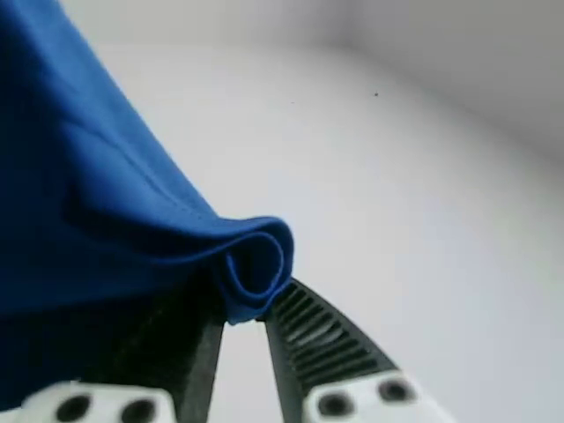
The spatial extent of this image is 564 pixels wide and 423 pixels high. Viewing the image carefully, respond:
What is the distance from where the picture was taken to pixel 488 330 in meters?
0.366

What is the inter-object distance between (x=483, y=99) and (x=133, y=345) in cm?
86.8

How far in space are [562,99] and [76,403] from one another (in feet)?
2.678

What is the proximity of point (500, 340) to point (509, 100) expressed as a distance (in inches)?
21.91

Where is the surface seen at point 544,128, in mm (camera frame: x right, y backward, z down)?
(466, -701, -139)

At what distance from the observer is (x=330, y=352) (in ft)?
0.306

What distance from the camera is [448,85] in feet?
2.846

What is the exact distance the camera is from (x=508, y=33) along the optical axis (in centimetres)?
73.5

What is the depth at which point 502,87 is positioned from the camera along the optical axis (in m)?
0.759

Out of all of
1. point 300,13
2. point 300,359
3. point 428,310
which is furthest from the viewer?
point 300,13

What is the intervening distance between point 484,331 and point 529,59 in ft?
1.864

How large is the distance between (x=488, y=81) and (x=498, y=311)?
56.5 centimetres

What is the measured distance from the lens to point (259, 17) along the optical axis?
39.51 inches

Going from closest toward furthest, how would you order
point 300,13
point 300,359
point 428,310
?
point 300,359, point 428,310, point 300,13

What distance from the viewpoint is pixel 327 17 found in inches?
41.81

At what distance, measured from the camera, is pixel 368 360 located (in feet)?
0.295

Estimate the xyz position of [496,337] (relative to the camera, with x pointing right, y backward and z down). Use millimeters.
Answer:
(196, -359, 116)

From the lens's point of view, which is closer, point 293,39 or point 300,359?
point 300,359

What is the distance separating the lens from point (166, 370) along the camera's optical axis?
0.283ft

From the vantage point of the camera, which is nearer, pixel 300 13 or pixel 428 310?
pixel 428 310

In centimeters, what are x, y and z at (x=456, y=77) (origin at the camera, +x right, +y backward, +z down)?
(37.8, -84.7, -27.5)

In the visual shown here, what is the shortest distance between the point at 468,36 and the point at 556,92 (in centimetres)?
22.0
